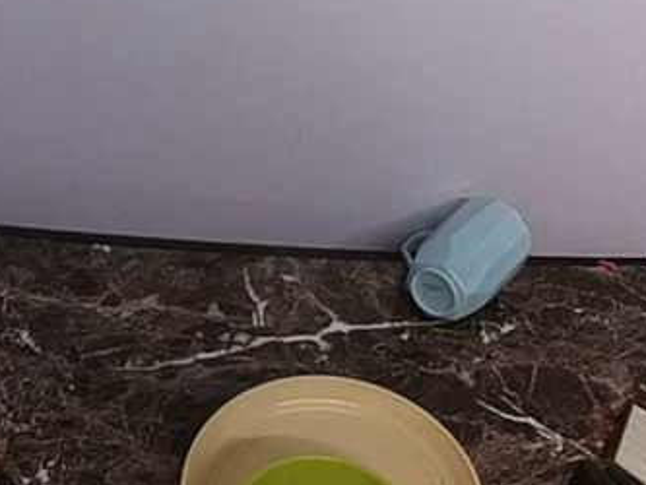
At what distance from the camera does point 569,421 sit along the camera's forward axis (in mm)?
526

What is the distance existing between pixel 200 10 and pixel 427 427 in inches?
13.89

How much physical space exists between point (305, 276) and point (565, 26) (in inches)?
12.74

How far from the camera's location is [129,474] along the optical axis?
0.412m

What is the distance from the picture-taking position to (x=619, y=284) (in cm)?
69.0

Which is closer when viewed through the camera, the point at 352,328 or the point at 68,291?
the point at 68,291

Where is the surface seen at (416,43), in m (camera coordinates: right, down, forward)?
(0.078, -0.163, 0.529)

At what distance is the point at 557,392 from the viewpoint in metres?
0.549

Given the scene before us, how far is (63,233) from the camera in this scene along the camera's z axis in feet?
1.864

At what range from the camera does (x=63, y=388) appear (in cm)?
44.9

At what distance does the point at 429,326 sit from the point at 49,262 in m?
0.335

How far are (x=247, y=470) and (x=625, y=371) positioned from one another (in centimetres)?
37.0

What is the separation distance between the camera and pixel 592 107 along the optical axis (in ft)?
1.974

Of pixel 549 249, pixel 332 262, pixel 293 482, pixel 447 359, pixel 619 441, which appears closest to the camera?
pixel 293 482

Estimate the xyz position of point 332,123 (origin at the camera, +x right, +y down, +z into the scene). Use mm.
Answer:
(9, -102, 565)

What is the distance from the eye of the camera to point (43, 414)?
1.409 ft

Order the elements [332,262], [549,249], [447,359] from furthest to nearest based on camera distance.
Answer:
1. [549,249]
2. [332,262]
3. [447,359]

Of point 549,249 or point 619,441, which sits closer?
point 619,441

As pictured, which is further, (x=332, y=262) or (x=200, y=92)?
(x=332, y=262)

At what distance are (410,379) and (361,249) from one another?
17.1cm

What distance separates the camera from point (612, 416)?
0.538 m

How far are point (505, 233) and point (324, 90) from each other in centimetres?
20.5

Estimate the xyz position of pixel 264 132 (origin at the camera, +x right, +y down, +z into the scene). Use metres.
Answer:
(-0.049, -0.093, 0.559)
